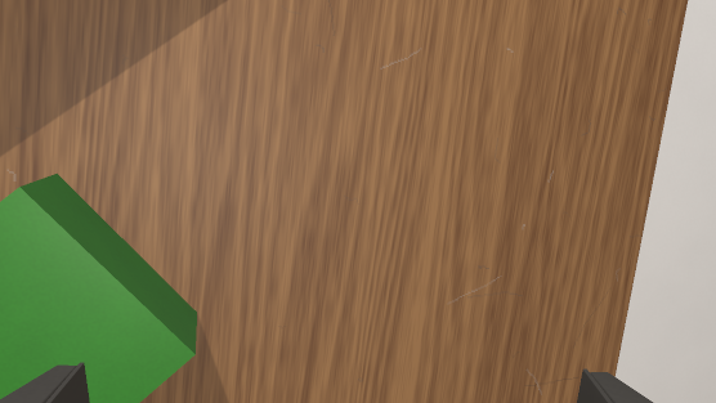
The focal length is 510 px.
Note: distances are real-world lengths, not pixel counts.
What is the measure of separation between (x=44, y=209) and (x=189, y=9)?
64 millimetres

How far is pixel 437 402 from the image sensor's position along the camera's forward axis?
0.589 feet

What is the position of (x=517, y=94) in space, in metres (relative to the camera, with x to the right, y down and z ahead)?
(0.053, -0.035, 0.170)

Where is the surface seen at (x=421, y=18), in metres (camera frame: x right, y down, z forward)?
(0.020, -0.056, 0.157)

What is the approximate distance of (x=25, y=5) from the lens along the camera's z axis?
127 millimetres

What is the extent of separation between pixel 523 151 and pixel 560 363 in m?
0.08

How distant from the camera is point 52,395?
8.7 cm

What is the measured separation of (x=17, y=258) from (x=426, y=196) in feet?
0.37

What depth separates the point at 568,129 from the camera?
178 mm

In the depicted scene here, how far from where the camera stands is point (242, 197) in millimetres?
150

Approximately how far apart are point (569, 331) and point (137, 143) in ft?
0.53

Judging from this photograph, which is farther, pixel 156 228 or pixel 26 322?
pixel 156 228

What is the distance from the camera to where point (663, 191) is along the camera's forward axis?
0.20 meters

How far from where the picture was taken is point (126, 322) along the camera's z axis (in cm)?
11.8

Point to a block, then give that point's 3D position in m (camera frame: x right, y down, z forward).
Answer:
[56, 308], at (-0.067, 0.024, 0.113)

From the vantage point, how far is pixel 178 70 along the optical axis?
140 mm
